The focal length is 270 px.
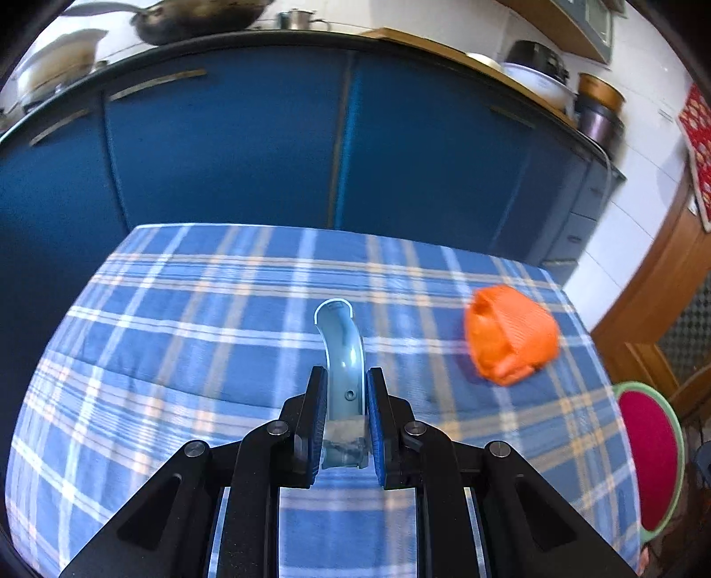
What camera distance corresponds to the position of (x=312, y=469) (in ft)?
0.228

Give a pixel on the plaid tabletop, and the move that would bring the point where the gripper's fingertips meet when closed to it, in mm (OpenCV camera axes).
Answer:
[177,355], offset (-122, 2, 34)

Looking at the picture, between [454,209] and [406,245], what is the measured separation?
35.3 cm

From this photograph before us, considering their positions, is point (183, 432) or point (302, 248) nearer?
point (183, 432)

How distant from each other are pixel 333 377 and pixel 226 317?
116 millimetres

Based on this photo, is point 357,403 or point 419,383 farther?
point 419,383

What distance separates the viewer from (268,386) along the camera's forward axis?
16.2cm

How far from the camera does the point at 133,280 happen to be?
0.209 metres

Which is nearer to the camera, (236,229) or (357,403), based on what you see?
(357,403)

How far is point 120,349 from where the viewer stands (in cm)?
15.7

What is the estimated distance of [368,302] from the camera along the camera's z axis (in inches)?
8.76

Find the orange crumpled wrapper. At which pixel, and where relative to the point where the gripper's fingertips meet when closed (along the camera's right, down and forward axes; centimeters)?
(510,334), offset (11.5, -1.3, 4.0)

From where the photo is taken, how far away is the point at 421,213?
541 millimetres

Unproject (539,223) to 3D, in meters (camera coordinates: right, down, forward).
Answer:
(0.604, -0.255, 0.689)

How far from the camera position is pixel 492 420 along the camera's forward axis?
0.157 meters

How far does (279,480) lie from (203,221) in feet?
1.487

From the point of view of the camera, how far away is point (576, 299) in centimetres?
104.0

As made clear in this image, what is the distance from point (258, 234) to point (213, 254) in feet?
0.177

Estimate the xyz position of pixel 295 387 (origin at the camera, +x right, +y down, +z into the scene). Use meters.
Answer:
(-0.034, 0.052, 0.164)
